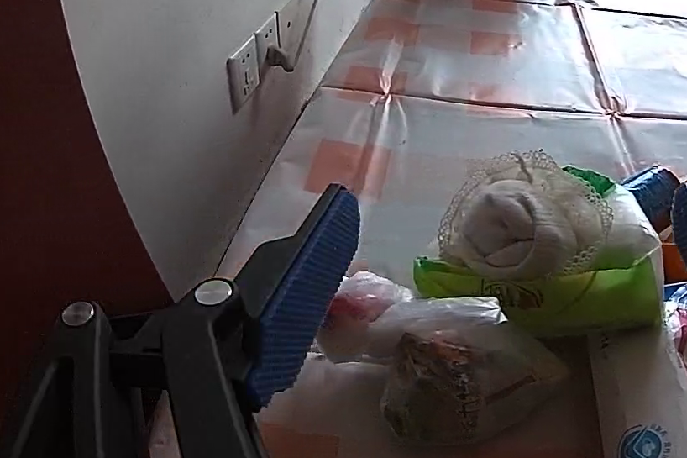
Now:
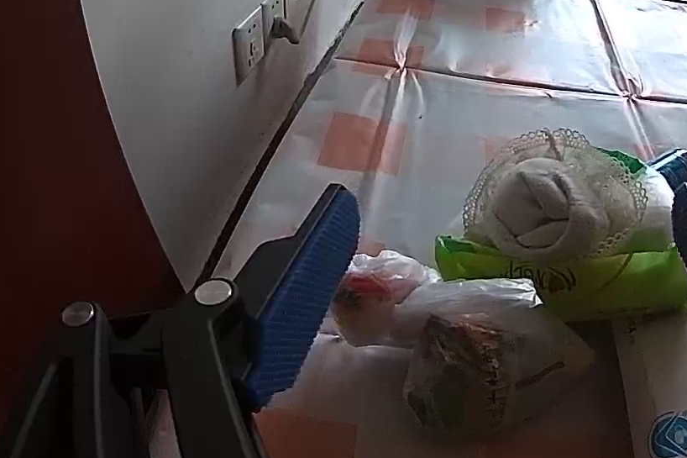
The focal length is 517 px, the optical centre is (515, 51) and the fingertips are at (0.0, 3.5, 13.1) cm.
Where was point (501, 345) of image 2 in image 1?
[471, 361]
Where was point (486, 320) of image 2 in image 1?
[456, 337]
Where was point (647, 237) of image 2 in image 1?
[613, 254]
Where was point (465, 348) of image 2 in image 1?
[436, 363]
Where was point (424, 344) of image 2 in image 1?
[398, 360]
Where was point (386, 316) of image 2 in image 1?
[361, 334]
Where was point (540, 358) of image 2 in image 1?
[510, 373]
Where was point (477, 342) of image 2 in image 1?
[447, 358]
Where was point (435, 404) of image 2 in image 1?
[410, 417]
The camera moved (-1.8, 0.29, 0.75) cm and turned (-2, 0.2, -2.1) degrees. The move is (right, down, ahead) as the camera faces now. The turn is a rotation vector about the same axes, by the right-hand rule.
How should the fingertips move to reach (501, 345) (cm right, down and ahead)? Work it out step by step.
In image 1: (471, 361)
Lens distortion: too large to triangulate
Estimated depth ≈ 18.1 cm
Right of the camera ≈ -0.5 cm
Down from the camera ≈ 11.6 cm
Offset = (right, down, depth) - fingertips = (-0.5, 11.6, 18.1) - (0.0, 3.5, 13.1) = (-0.5, 8.1, 5.0) cm
Between the fingers? no
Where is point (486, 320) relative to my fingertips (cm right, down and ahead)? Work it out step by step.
In image 1: (456, 337)
Lens distortion: too large to triangulate
Estimated depth ≈ 18.7 cm
Right of the camera ≈ -1.2 cm
Down from the camera ≈ 10.8 cm
Offset = (right, down, depth) - fingertips = (-1.2, 10.8, 18.7) - (0.0, 3.5, 13.1) = (-1.2, 7.3, 5.6) cm
Between the fingers? no
